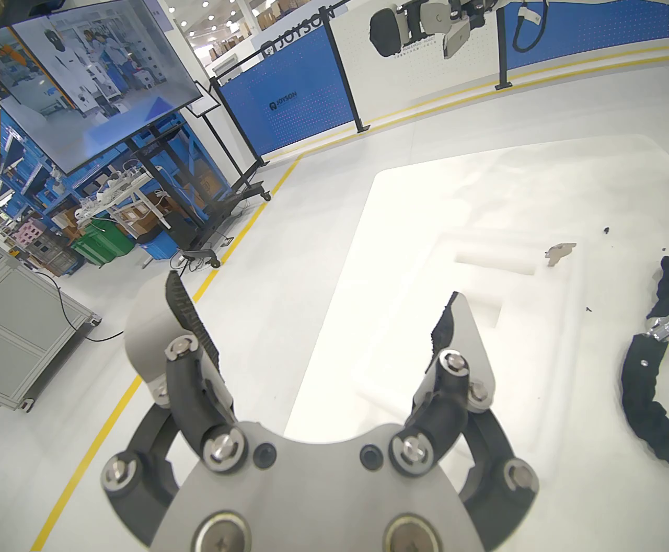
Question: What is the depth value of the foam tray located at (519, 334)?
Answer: 0.9 ft.

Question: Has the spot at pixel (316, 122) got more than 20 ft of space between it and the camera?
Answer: No.

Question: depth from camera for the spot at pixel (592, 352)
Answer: 0.8 ft.

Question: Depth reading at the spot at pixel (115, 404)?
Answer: 4.6 ft.

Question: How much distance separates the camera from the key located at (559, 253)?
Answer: 1.0 ft.

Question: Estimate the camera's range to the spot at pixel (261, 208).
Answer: 8.3 ft.

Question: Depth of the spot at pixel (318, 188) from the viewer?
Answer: 7.6 ft.

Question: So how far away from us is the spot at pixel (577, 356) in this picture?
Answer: 0.8 ft.

